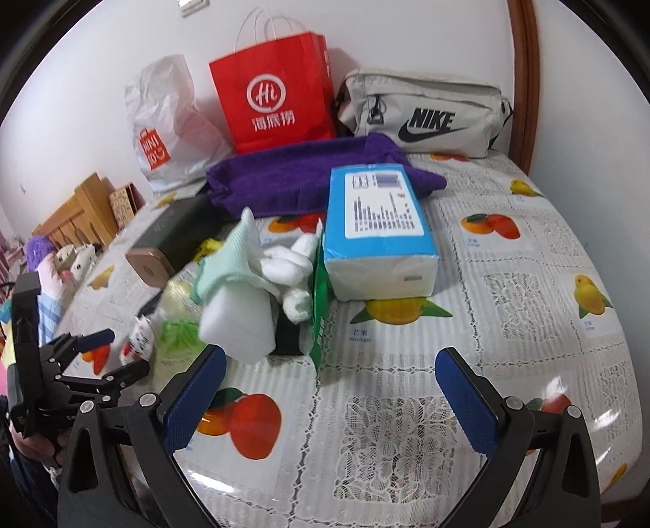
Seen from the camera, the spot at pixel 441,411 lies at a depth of 144 millimeters.
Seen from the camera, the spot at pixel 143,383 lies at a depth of 183 millimeters.
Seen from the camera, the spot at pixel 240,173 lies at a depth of 466 millimeters.
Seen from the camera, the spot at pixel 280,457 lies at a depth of 138 millimeters.
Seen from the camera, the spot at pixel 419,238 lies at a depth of 186 millimeters.
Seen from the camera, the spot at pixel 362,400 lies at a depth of 162 millimeters.
